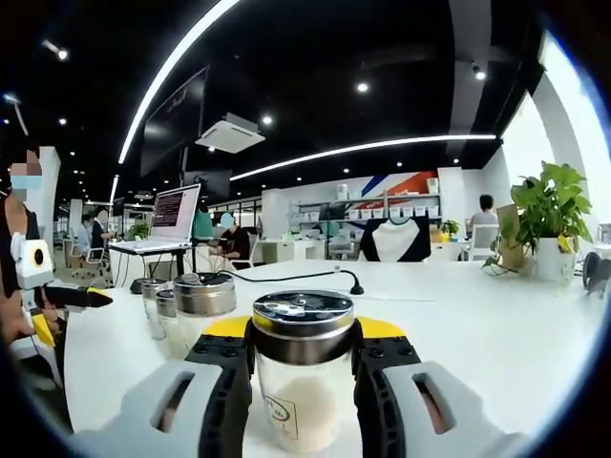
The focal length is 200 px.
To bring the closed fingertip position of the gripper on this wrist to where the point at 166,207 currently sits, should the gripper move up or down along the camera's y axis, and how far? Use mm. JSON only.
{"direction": "up", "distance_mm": 152}

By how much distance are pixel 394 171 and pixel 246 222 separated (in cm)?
440.2

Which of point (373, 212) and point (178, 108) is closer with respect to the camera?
point (178, 108)

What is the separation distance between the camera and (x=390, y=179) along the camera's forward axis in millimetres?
4856

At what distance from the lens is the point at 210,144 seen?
3.065 m

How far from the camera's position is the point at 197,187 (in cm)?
72.1

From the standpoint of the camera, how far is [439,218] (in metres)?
3.916

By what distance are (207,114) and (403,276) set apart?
138.86 inches

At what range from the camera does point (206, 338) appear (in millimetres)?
73

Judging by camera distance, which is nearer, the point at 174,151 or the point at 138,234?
the point at 174,151

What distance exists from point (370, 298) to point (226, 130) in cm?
310.6

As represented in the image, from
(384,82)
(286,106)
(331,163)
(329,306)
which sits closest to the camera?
(329,306)

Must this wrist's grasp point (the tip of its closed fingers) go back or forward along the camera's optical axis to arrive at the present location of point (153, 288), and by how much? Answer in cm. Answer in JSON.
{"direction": "forward", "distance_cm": 8.5}

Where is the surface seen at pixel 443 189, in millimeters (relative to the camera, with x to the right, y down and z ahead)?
(3372, -951, 3951)

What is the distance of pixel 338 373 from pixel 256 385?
134 mm

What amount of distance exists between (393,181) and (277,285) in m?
5.068

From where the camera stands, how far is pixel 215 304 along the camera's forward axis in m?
0.129

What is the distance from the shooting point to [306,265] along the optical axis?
969 millimetres

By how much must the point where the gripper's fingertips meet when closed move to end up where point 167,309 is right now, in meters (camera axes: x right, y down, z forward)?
(-0.159, 0.032, 0.041)

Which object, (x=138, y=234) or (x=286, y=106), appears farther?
(x=286, y=106)

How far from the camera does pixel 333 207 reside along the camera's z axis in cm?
394.7

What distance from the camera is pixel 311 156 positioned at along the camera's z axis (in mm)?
4053

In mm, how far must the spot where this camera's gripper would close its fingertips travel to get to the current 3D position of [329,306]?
36

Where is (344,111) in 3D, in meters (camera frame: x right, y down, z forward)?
(0.690, -2.008, 2.971)

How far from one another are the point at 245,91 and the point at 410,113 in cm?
271.7

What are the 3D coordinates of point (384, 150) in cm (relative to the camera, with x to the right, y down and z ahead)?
(193.0, -188.2, 430.1)

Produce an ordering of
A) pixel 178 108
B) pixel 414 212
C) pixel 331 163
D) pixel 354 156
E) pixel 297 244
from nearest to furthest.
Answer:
1. pixel 178 108
2. pixel 297 244
3. pixel 414 212
4. pixel 354 156
5. pixel 331 163
